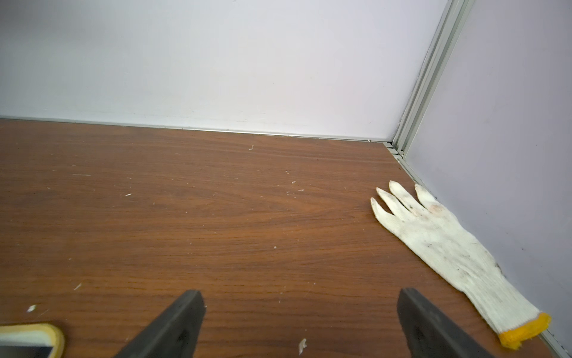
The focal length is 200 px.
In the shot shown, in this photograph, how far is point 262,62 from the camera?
39.9 centimetres

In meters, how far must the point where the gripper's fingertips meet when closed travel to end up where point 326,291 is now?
0.13

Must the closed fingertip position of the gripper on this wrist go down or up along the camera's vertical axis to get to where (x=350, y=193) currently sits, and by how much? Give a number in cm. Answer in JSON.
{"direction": "up", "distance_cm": 2.9}

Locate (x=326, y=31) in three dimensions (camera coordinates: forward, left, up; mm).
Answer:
(381, -66, 262)

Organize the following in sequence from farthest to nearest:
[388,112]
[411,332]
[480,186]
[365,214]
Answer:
[388,112] > [480,186] > [365,214] > [411,332]

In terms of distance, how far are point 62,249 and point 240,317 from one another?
0.676 ft

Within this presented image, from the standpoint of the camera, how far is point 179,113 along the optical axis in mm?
432

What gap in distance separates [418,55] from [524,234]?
345mm

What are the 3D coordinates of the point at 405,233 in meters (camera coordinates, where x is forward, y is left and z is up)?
(0.273, -0.156, -0.068)

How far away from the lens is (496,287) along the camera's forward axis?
22.6 cm

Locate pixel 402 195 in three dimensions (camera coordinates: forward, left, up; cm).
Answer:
(33.4, -18.4, -2.5)

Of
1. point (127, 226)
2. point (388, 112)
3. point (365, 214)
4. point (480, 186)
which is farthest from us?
point (388, 112)

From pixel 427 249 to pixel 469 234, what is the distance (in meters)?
0.08

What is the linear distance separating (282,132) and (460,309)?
1.321 ft

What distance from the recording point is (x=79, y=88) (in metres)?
0.39

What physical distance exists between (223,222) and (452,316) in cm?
27.0

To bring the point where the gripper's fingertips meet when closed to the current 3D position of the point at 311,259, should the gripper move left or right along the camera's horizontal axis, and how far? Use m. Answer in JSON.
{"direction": "right", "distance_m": 0.023}

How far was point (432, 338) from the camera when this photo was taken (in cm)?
6.5

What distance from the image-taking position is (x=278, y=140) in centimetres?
46.8

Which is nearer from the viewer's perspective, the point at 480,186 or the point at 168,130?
the point at 480,186

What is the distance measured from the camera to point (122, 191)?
287 millimetres

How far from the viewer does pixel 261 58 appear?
1.294 ft

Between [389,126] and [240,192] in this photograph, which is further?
[389,126]

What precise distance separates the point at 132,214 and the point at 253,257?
0.17 m

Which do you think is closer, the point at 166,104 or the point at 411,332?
the point at 411,332

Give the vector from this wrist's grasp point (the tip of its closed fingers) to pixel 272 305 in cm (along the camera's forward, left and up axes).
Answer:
(9.6, 1.8, -6.1)

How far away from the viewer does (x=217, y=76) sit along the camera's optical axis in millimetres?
404
